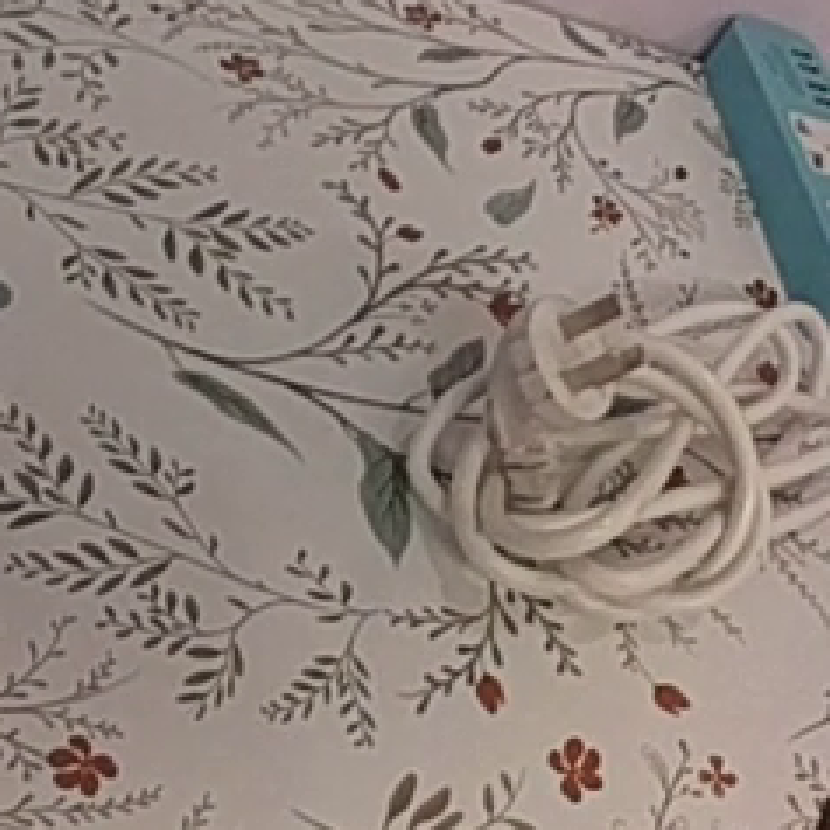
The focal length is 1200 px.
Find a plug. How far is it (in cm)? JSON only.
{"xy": [558, 365], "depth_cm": 29.9}
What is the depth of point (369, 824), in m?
0.261
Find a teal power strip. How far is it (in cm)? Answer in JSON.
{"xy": [821, 201], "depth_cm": 43.1}
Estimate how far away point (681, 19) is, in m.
0.512
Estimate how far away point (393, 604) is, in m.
0.303
